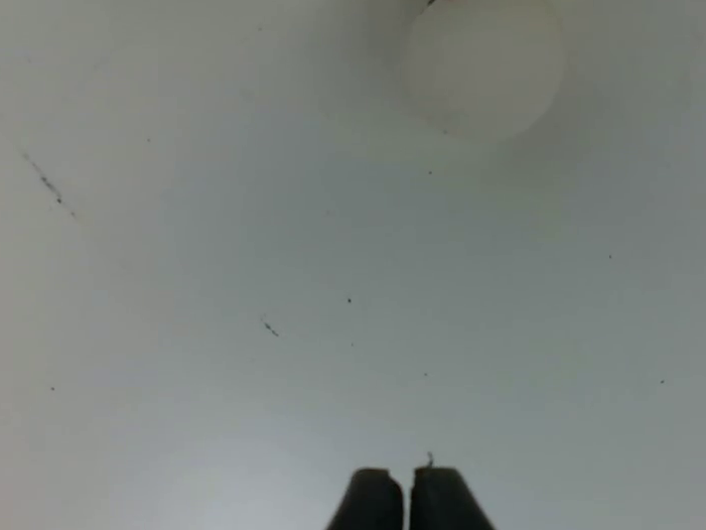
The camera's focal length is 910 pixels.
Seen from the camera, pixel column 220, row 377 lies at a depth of 0.249 metres.
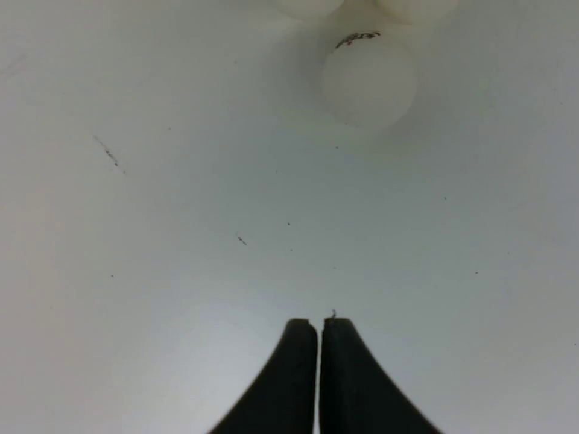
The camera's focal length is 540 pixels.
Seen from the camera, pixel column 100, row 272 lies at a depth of 0.250 metres.
